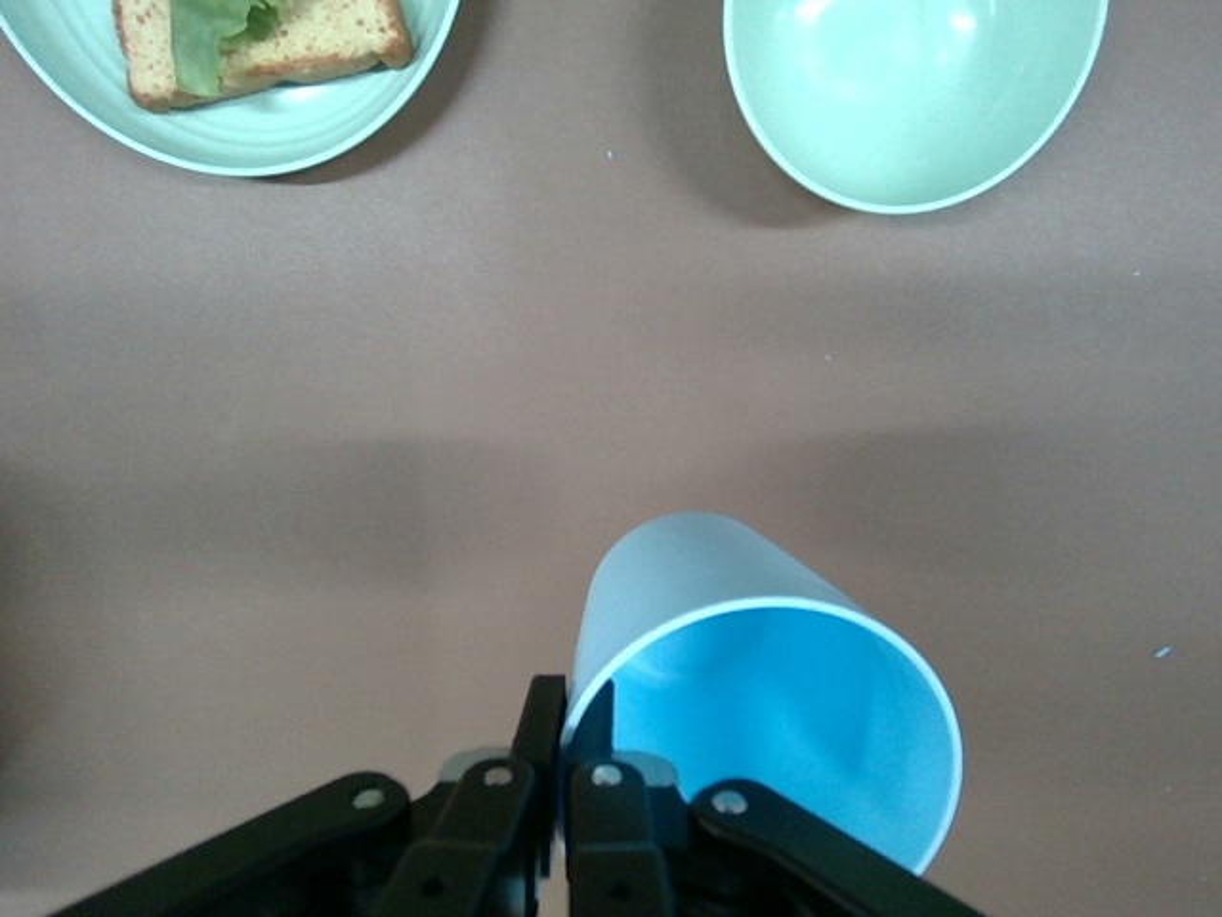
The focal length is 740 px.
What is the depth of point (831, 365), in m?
0.350
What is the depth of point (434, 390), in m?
0.355
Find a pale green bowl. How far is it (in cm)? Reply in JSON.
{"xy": [911, 85], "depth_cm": 30.6}
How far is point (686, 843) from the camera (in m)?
0.110
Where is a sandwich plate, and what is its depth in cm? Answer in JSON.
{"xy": [249, 115], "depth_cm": 31.9}
